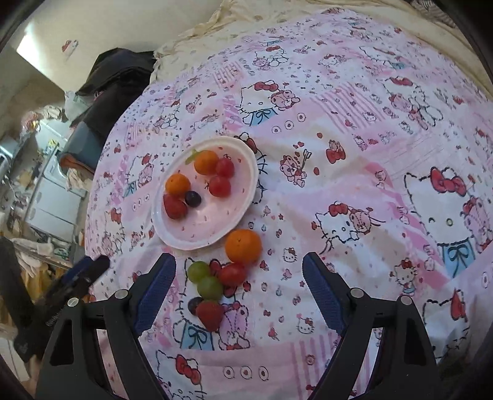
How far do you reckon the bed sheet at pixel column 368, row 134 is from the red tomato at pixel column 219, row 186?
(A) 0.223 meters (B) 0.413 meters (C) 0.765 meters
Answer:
A
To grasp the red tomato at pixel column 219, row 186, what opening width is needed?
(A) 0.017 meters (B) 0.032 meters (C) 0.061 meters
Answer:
B
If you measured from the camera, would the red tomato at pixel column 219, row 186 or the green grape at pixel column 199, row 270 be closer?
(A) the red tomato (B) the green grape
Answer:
B
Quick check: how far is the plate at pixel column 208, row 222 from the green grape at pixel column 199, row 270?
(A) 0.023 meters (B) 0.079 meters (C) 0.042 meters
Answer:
B
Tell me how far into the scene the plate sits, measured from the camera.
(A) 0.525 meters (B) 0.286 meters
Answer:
B
